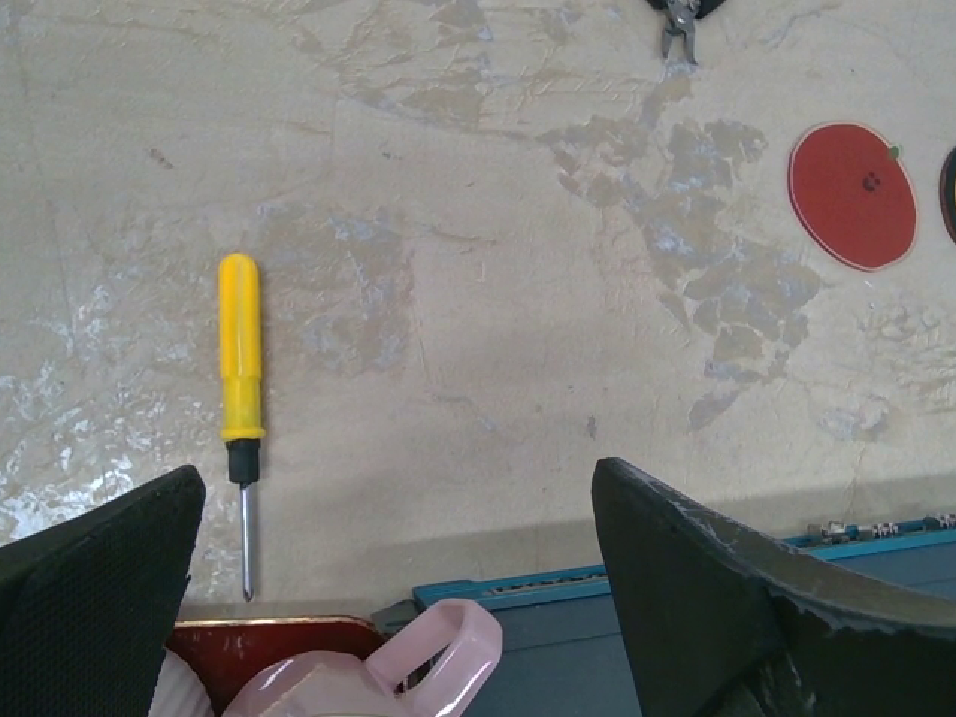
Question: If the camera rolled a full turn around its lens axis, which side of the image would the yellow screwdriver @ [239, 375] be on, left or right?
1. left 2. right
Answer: 1

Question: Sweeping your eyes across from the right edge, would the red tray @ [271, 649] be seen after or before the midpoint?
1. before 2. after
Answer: 2

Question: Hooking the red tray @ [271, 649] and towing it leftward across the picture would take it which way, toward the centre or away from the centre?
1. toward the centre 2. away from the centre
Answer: 2

